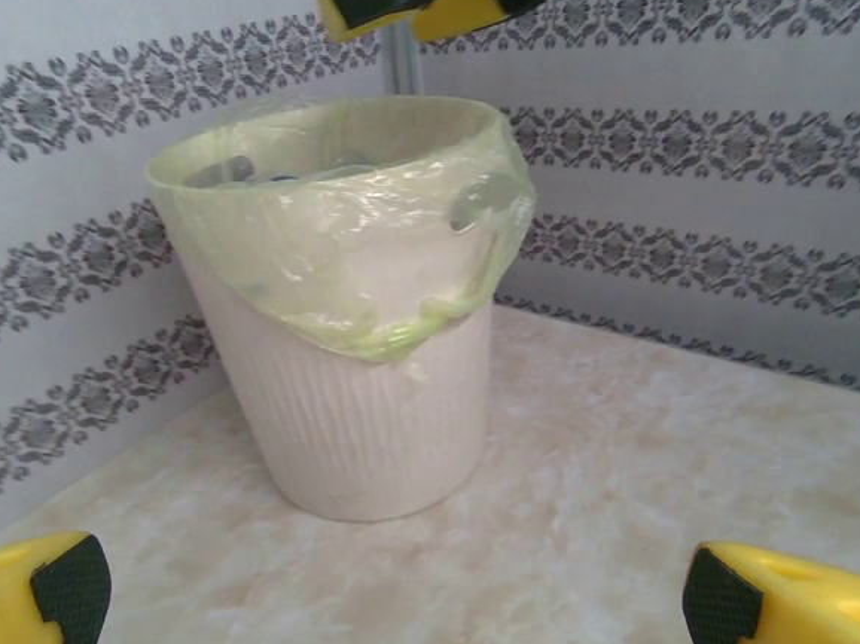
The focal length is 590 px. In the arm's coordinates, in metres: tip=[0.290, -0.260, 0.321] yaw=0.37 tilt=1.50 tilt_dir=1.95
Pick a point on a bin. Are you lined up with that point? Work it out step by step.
Bin: pixel (372, 409)
Spot straight below the gripper: below the image
Gap right in the image ≈ -0.034 m
Gap up in the image ≈ 0.280 m
Image right, in the arm's axes = (cos(yaw), sin(yaw)) = (cos(0.37), sin(0.37)) = (0.932, 0.362)
Image up, in the arm's axes = (-sin(yaw), cos(yaw)) = (-0.362, 0.932)
Move = gap right × image right + gap up × image up = -0.034 × (0.932, 0.362) + 0.280 × (-0.362, 0.932) = (-0.133, 0.249) m
New position = tip + move = (0.290, -0.260) + (-0.133, 0.249) = (0.157, -0.011) m
Distance to move = √((-0.133)² + 0.249²) = 0.282 m
Lined up (within 0.02 m)? 0.282 ≥ 0.02, so no
